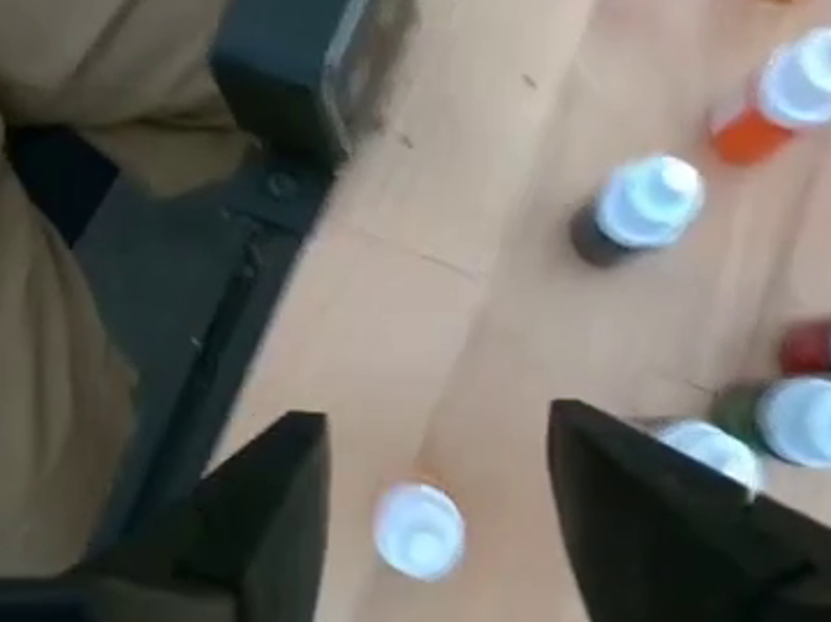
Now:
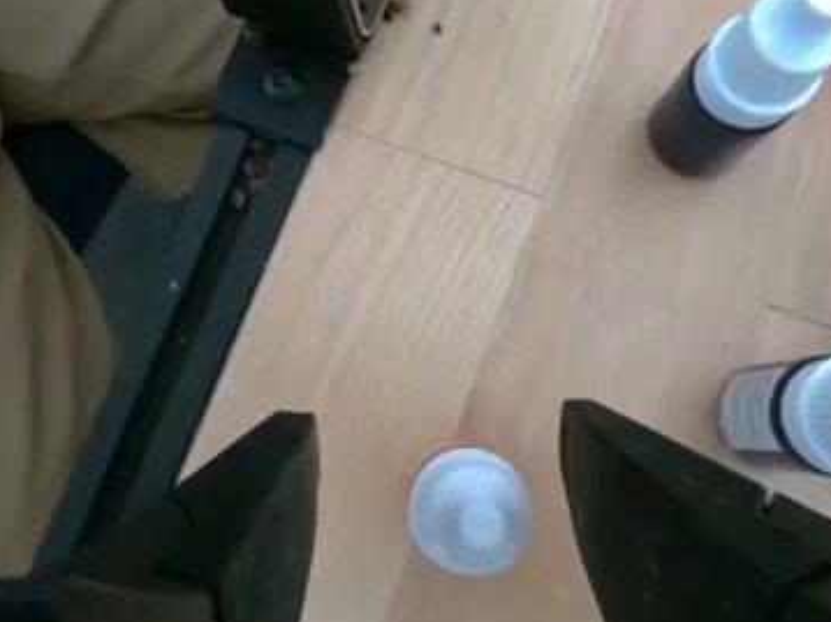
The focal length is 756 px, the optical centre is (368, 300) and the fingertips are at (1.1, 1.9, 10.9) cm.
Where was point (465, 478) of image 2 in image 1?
[416, 507]
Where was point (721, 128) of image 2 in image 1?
[615, 246]
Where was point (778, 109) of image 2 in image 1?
[654, 240]
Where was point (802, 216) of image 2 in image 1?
[683, 300]
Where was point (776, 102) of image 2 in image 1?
[651, 236]
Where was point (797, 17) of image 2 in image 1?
[657, 190]
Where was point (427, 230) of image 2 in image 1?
[397, 301]
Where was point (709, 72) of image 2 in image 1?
[604, 210]
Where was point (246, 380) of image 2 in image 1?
[254, 409]
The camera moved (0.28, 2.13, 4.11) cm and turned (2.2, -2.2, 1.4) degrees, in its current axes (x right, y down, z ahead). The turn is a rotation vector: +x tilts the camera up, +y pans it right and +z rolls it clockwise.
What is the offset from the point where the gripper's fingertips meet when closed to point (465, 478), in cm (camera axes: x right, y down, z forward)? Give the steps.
Same point in image 1: (416, 507)
Lens distortion: small
With the camera's turn undone = (416, 507) rotated by (-2.2, 2.2, -1.4) degrees = (451, 538)
Shift in y = 538 - 478 = 60 px
Pixels from centre = 538 - 300 = 238 px
Depth = (focal length · move down - pixels from centre · move ahead) / shift = (756 · 2.13 - 238 · 4.11) / 60 = (1610.28 - 978.18) / 60 = 632.1 / 60 = 10.5 cm
Right of the camera = (x - centre x) · depth / focal length = (465 - 368) · 10.5 / 756 = 1.3 cm
Down from the camera = (y - centre y) · depth / focal length = (478 - 300) · 10.5 / 756 = 2.5 cm
From the fingertips = (right, down, depth) - fingertips = (1.3, 2.5, 10.5) - (1.1, 1.9, 10.9) = (0.2, 0.6, -0.4) cm
If I closed now, would that point be between the fingertips? yes
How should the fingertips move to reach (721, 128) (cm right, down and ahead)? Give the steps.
Same point in image 1: (615, 246)
Lens distortion: small
With the camera's turn undone = (615, 246) rotated by (-2.2, 2.2, -1.4) degrees = (646, 268)
Shift in y = 268 - 128 = 140 px
Pixels from centre = 268 - 300 = -32 px
Depth = (focal length · move down - pixels from centre · move ahead) / shift = (756 · 2.13 - (-32) · 4.11) / 140 = (1610.28 - (-131.52)) / 140 = 1741.8 / 140 = 12.4 cm
Right of the camera = (x - centre x) · depth / focal length = (721 - 368) · 12.4 / 756 = 5.8 cm
Down from the camera = (y - centre y) · depth / focal length = (128 - 300) · 12.4 / 756 = -2.8 cm
From the fingertips = (right, down, depth) - fingertips = (5.8, -2.8, 12.4) - (1.1, 1.9, 10.9) = (4.7, -4.7, 1.5) cm
If I closed now, would that point be between the fingertips? no
